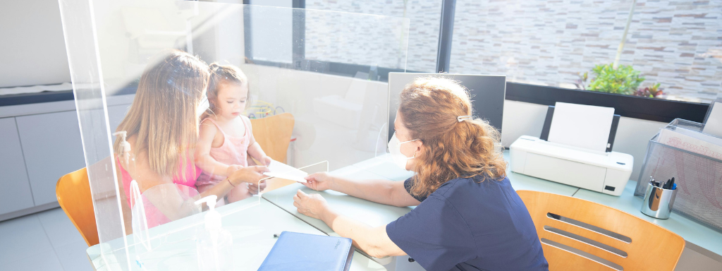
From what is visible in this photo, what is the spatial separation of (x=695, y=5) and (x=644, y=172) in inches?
30.3

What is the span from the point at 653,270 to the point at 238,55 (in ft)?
4.40

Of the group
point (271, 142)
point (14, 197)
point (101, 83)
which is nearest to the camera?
point (101, 83)

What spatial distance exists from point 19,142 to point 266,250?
236 centimetres

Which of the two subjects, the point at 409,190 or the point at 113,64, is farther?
the point at 409,190

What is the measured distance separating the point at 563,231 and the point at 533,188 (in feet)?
0.71

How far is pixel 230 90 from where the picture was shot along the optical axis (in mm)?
1019

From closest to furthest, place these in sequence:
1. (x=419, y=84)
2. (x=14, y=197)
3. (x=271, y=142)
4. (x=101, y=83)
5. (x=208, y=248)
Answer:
(x=101, y=83) → (x=208, y=248) → (x=419, y=84) → (x=271, y=142) → (x=14, y=197)

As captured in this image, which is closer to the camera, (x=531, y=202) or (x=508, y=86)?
(x=531, y=202)

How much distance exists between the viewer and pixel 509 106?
2.03 m

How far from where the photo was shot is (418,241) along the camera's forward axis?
0.86m

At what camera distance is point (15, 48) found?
98.6 inches

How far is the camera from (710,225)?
3.93 ft

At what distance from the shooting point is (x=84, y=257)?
2082mm

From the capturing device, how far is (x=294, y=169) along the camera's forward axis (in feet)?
4.43

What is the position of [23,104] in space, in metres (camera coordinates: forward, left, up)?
(2.29, 2.16, 0.20)

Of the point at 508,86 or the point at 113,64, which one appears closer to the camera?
the point at 113,64

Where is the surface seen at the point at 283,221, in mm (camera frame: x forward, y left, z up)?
(1103, 237, -266)

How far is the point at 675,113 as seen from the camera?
5.12 feet

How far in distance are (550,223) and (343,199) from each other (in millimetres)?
718

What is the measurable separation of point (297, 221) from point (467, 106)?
2.02ft

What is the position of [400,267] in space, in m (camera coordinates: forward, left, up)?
(1.12, -0.12, -0.41)

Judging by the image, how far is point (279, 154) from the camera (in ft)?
4.20
